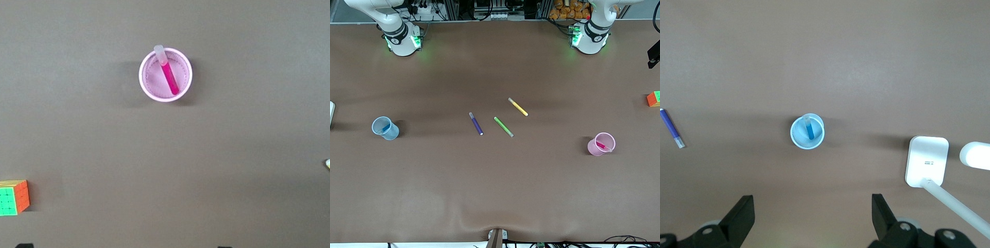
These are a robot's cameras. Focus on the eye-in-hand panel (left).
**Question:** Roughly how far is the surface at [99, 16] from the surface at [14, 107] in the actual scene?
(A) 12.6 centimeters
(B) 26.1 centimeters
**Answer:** (B)

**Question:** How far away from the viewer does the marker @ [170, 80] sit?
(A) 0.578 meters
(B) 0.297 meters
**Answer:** (A)

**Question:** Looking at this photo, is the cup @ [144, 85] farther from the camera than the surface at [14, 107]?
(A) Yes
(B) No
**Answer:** (B)

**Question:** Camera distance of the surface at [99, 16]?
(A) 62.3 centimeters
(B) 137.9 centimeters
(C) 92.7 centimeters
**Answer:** (A)

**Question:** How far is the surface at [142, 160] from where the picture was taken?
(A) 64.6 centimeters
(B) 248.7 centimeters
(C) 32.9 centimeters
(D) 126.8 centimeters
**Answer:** (A)

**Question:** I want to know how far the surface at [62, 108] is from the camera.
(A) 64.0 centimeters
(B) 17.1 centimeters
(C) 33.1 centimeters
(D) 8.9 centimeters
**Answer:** (A)

